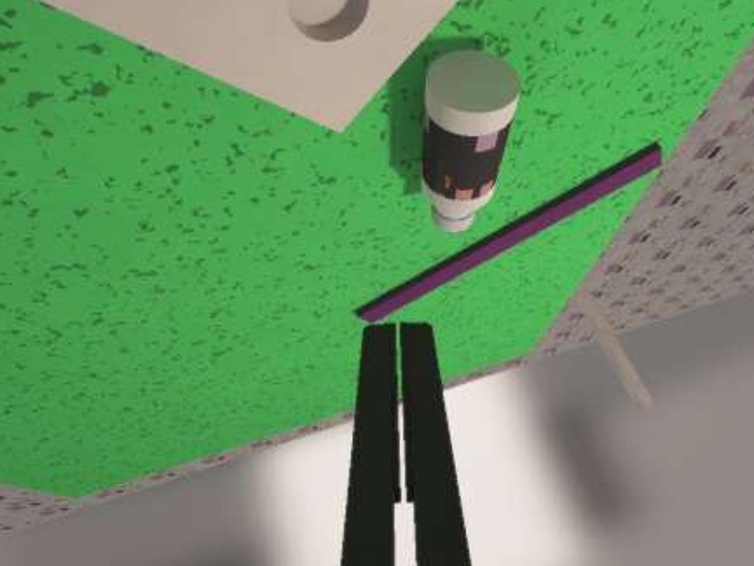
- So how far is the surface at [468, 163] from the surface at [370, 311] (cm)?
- 24.0 cm.
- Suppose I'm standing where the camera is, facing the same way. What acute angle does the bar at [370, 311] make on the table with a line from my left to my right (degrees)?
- 32°.
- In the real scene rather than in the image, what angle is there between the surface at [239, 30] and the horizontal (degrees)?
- 0°.
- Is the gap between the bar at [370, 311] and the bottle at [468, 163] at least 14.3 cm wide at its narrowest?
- No.
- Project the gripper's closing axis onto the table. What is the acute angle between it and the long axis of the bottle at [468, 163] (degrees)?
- 89°.
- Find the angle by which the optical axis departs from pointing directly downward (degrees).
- 63°.
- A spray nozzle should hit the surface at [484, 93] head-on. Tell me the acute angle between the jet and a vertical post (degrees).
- 90°.
